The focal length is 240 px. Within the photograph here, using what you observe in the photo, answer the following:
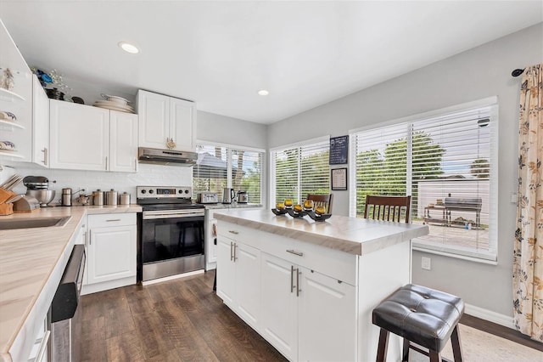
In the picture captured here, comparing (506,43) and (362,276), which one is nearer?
(362,276)

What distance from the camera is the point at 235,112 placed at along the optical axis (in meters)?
4.34

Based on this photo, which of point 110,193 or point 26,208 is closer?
point 26,208

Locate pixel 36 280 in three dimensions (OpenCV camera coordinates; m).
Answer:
(-0.59, 0.25, 0.60)

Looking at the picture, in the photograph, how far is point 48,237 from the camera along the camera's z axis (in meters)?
1.12

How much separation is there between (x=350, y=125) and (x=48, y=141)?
3758 millimetres

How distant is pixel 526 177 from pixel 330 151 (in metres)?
2.18

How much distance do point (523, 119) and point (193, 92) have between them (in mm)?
3591

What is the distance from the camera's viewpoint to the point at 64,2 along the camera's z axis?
5.86 feet

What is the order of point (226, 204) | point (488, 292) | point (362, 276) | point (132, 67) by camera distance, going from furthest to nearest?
point (226, 204) > point (132, 67) > point (488, 292) > point (362, 276)

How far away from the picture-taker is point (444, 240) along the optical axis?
2484mm

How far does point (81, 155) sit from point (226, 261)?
7.40 feet

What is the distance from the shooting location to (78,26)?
6.68 feet

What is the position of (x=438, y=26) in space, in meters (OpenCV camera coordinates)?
(1.42, -1.31, 2.02)

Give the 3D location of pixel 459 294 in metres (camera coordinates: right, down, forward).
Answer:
(1.85, 1.11, 2.33)

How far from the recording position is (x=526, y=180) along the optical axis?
1.94 metres

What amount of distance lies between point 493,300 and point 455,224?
2.30 feet

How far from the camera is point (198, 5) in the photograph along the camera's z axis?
1.80 metres

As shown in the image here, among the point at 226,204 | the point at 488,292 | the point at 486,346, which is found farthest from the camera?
the point at 226,204

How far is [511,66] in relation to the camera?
2100mm

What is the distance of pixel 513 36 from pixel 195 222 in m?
3.95

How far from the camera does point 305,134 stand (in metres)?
4.23

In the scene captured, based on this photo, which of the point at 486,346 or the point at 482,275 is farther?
the point at 482,275
